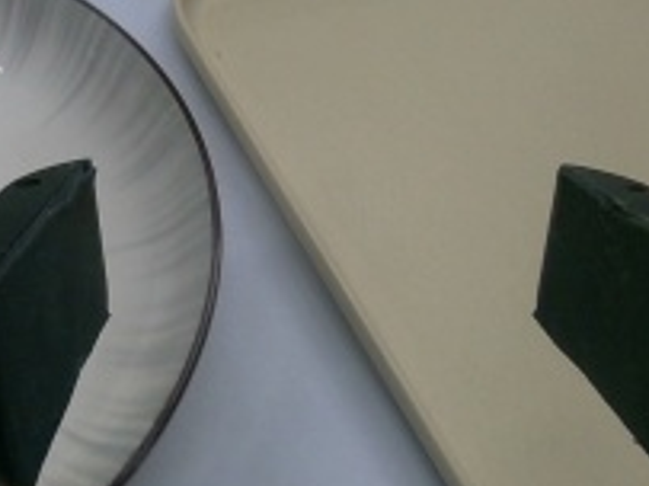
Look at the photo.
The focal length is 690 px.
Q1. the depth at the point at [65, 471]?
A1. ~5.7 in

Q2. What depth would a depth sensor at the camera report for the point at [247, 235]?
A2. ~7.9 in

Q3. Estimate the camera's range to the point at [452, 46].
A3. ~10.6 in

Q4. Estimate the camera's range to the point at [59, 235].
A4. ~3.4 in

